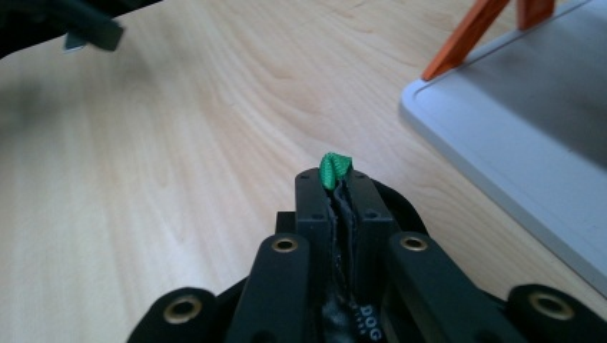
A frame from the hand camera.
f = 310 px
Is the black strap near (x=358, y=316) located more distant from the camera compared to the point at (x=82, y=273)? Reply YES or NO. NO
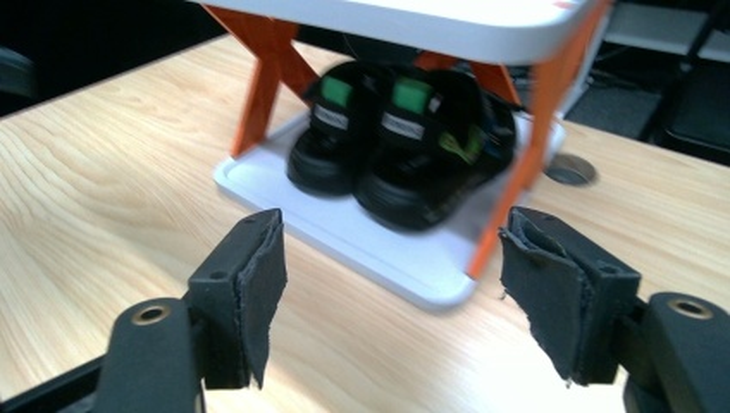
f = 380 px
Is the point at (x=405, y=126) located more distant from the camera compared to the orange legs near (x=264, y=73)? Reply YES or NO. NO
